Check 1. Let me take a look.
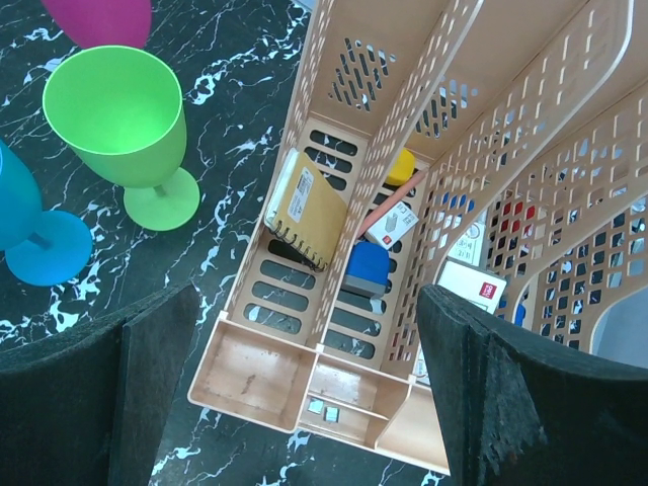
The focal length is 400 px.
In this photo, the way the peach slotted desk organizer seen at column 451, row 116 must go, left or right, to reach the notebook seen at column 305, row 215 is left.
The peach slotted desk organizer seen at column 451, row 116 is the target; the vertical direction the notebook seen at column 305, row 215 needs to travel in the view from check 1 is up.
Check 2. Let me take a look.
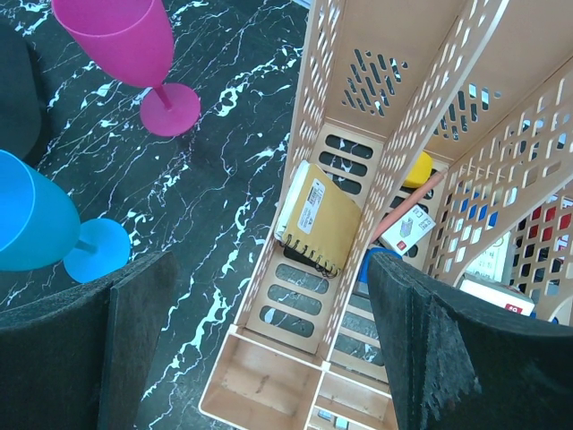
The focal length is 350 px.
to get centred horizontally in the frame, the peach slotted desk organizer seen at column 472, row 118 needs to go left.
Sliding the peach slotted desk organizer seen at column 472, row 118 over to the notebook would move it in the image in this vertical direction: down.
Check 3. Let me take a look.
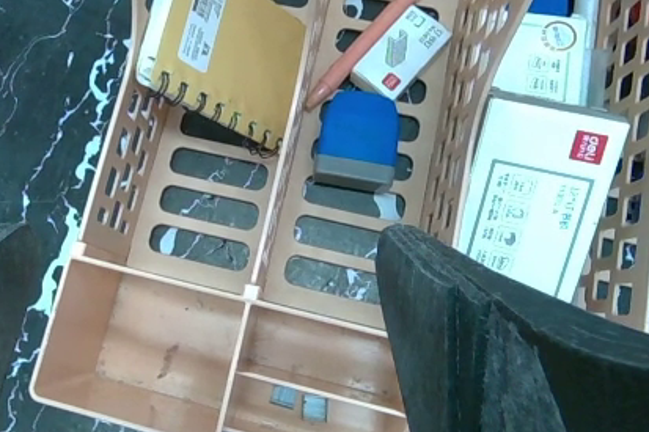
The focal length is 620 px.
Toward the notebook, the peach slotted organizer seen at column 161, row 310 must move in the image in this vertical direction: up.
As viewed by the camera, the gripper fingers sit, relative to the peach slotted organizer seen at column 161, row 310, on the right.
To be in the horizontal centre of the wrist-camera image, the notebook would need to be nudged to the right.
